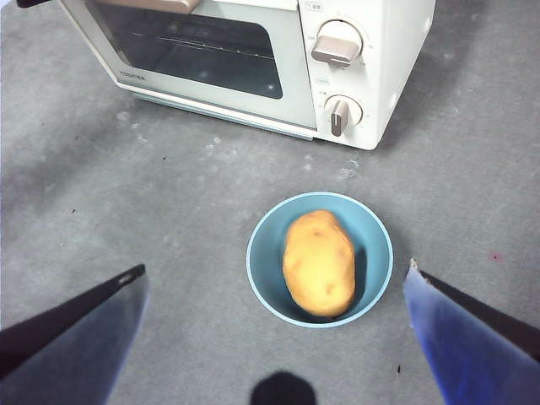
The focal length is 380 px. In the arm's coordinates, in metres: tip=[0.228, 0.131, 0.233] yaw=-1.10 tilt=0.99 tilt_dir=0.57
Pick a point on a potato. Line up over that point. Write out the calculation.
Potato: at (318, 263)
Spot straight below the gripper: (312, 387)
Gap right in the image: about 0.012 m
Gap up in the image: about 0.081 m
Image right, in the arm's axes = (cos(yaw), sin(yaw)) = (cos(-1.10), sin(-1.10)) = (0.454, -0.891)
Image up, in the arm's axes = (-sin(yaw), cos(yaw)) = (0.891, 0.454)
Move = gap right * image right + gap up * image up = 0.012 * (0.454, -0.891) + 0.081 * (0.891, 0.454) = (0.078, 0.026) m
Goal = tip + move = (0.228, 0.131) + (0.078, 0.026) = (0.306, 0.157) m
Distance to move = sqrt(0.078^2 + 0.026^2) = 0.082 m
Lined up before the move (within 0.02 m)? 0.082 >= 0.02, so no
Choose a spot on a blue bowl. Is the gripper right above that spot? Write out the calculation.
Blue bowl: at (262, 278)
Spot straight below the gripper: (312, 387)
Gap right in the image: about -0.037 m
Gap up in the image: about 0.080 m
Image right, in the arm's axes = (cos(yaw), sin(yaw)) = (cos(-1.10), sin(-1.10)) = (0.454, -0.891)
Image up, in the arm's axes = (-sin(yaw), cos(yaw)) = (0.891, 0.454)
Move = gap right * image right + gap up * image up = -0.037 * (0.454, -0.891) + 0.080 * (0.891, 0.454) = (0.054, 0.069) m
Goal = tip + move = (0.228, 0.131) + (0.054, 0.069) = (0.282, 0.200) m
Distance to move = sqrt(0.054^2 + 0.069^2) = 0.088 m
Lined up (within 0.02 m)? 0.088 >= 0.02, so no
